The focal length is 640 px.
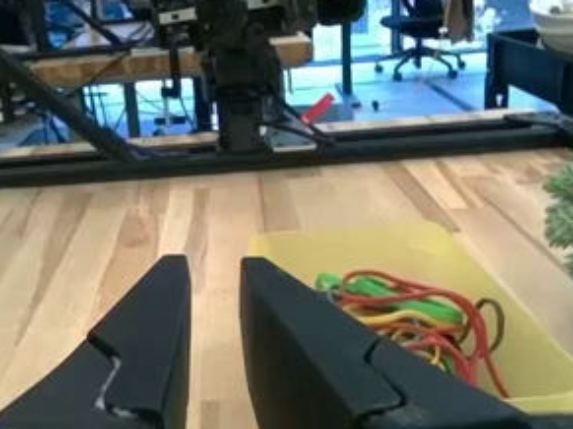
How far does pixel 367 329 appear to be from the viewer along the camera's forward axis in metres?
0.083

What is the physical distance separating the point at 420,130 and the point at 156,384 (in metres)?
0.795

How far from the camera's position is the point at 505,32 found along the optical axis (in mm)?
1541

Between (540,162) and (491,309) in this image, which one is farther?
(540,162)

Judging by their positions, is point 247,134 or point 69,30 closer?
point 247,134

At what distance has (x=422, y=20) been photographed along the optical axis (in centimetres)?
425.0

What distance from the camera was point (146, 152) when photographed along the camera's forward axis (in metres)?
0.776

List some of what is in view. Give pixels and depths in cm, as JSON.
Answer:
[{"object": "bin", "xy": [416, 311], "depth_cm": 36.0}]

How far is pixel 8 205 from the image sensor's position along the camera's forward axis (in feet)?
2.261

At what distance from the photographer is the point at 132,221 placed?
63.5 cm

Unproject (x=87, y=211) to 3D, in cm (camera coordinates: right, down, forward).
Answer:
(-21.2, -0.3, 66.2)

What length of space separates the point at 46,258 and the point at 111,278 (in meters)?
0.083

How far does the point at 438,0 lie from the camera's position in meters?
4.210

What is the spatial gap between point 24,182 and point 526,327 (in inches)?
23.69

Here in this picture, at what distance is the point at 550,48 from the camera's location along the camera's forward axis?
1.343 m

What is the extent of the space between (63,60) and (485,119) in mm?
1248

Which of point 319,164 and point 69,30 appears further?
point 69,30

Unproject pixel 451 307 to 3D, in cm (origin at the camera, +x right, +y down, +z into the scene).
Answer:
(8.7, 5.0, 37.5)
